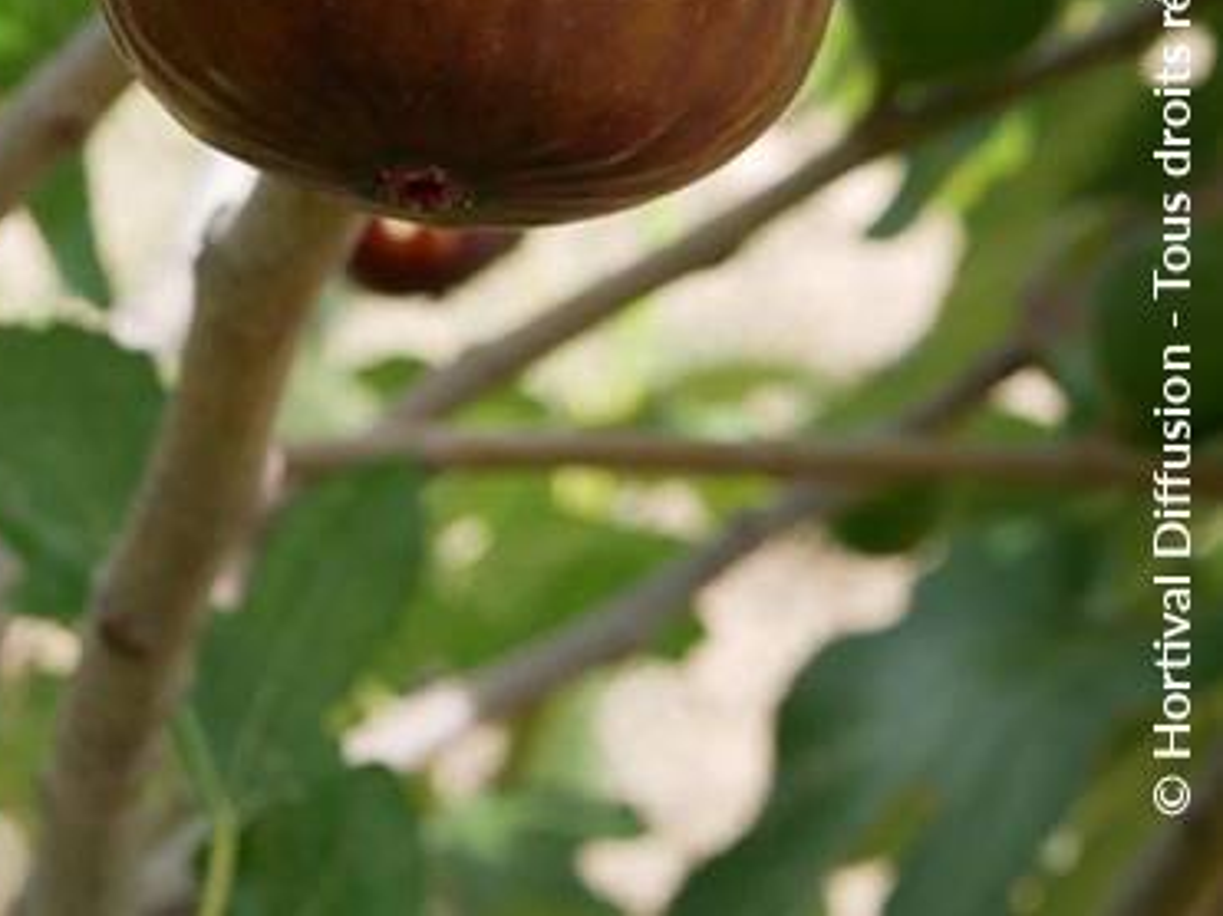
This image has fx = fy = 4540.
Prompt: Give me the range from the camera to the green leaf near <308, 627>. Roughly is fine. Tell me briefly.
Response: Seen from the camera, the green leaf near <308, 627> lies at a depth of 18 in.

